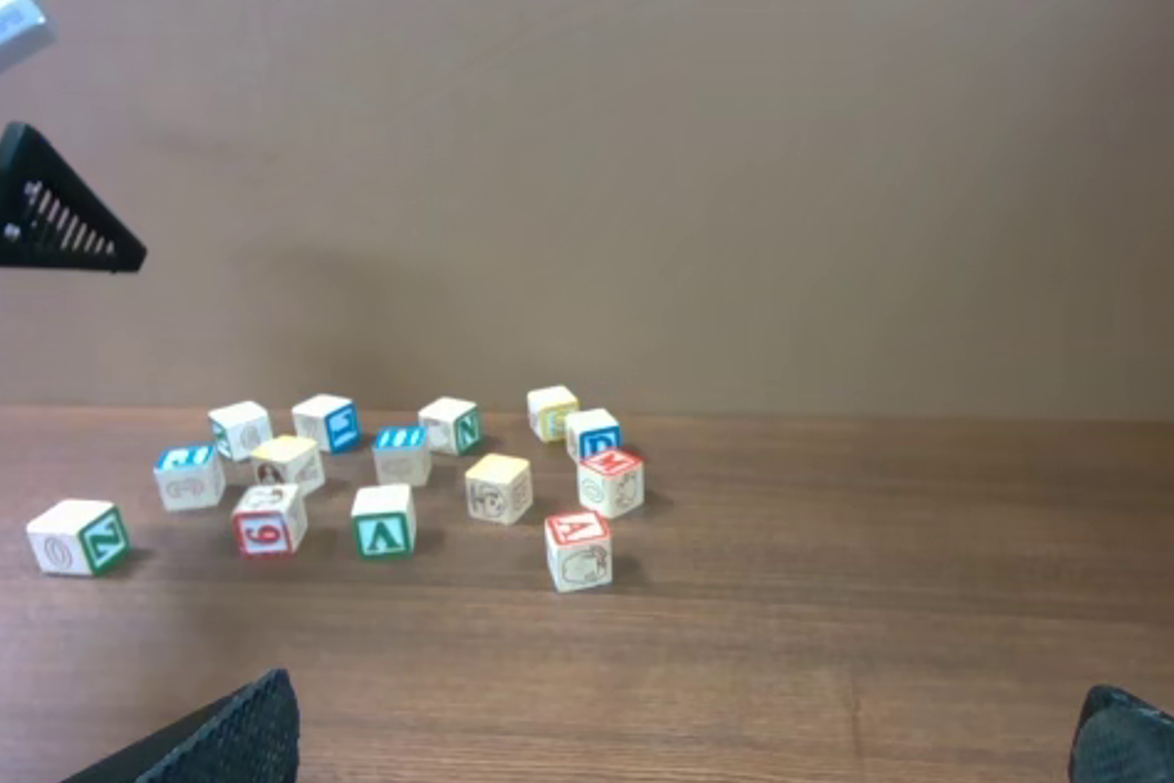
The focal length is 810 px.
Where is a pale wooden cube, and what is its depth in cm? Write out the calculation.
Location: (80, 538)
Opposite edges: (79, 501), (79, 573)
Size in pixels = 573 − 501 = 72 px
Real size ≈ 4.0 cm
Distance from the camera = focal length × real size / size in pixels = 810 × 4.0 / 72 = 45.0 cm
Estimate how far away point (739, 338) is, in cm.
61.7
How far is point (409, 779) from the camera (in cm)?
31.9
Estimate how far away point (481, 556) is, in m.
0.461
